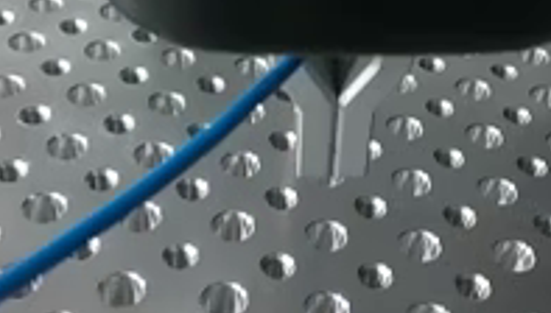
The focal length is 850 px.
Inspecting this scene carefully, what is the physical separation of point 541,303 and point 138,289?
8.0cm

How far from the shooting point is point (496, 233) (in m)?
0.187

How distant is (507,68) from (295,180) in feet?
0.267

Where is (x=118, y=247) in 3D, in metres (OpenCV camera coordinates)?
(-0.032, 0.018, 0.173)

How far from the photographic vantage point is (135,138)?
0.199 m

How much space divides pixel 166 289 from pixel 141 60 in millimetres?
78

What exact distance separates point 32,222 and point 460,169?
9.8cm

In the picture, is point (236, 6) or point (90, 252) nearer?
point (236, 6)

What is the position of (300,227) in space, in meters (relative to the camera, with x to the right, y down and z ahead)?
(0.005, 0.015, 0.182)

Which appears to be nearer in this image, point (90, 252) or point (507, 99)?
point (90, 252)

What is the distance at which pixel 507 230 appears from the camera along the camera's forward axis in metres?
0.188

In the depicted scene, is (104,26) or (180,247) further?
(104,26)

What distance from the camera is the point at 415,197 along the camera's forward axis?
0.194 metres

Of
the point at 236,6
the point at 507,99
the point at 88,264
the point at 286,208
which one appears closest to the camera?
the point at 236,6

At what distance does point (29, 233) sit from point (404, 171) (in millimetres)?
85

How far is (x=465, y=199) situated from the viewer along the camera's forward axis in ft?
0.637

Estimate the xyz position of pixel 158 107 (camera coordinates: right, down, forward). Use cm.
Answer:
(-2.9, -1.2, 21.2)

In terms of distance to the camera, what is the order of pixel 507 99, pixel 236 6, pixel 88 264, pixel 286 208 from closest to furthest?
pixel 236 6 → pixel 88 264 → pixel 286 208 → pixel 507 99

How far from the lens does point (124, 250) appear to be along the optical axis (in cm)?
17.3

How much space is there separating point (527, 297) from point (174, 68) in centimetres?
10.6

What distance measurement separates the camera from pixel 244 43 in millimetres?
89

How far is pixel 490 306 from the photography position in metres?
0.172

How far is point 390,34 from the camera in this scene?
8.7 cm
